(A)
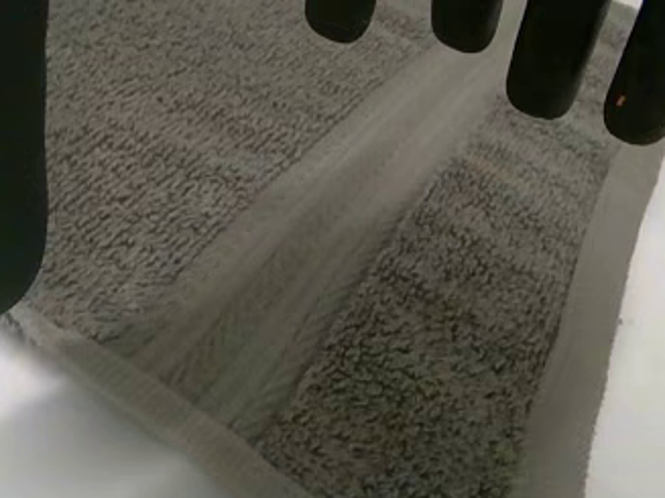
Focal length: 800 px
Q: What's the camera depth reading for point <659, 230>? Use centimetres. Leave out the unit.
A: 28.2
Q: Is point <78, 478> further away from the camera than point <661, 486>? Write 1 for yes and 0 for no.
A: 0
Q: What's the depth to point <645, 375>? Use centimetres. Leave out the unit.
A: 22.3
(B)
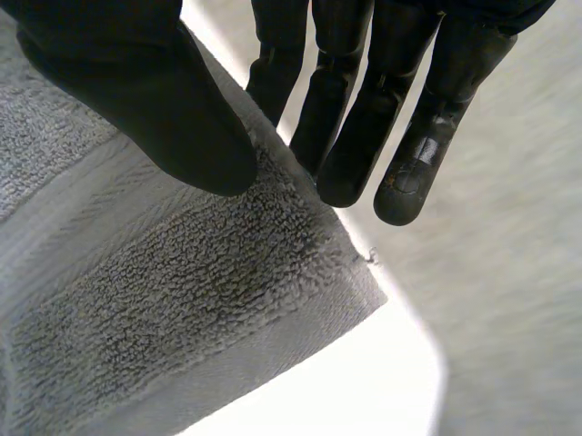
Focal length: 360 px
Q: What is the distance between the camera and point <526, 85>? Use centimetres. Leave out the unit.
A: 52.6
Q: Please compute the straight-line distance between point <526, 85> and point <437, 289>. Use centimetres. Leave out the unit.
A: 36.1
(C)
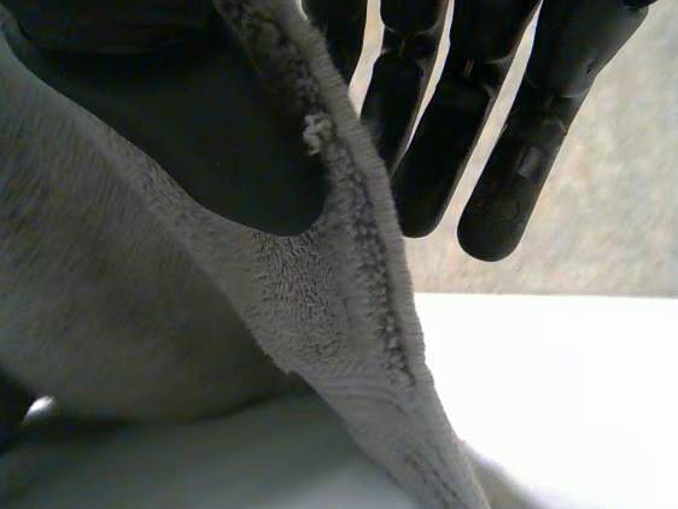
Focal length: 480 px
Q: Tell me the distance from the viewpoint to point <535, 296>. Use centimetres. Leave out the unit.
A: 57.6
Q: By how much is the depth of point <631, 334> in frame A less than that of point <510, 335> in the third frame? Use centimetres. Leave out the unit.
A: 15.8
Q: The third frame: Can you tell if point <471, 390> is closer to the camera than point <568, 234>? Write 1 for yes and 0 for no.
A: 1
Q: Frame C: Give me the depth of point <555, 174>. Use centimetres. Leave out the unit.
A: 55.4
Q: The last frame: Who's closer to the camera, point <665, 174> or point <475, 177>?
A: point <665, 174>
